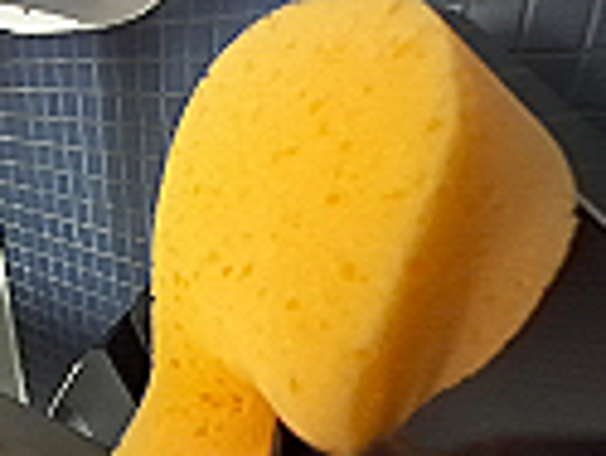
Operator: camera to point (176, 65) distance pls
Use cm.
Robot: ~62.6 cm
Operator: From this vantage point, how far off is point (65, 104), in cm?
Robot: ~76.5 cm
Operator: From this vantage point, how far off is point (545, 70), in cm?
Robot: ~44.8 cm
Operator: Give me the range from the camera to point (75, 41). Use cm.
Robot: ~71.4 cm
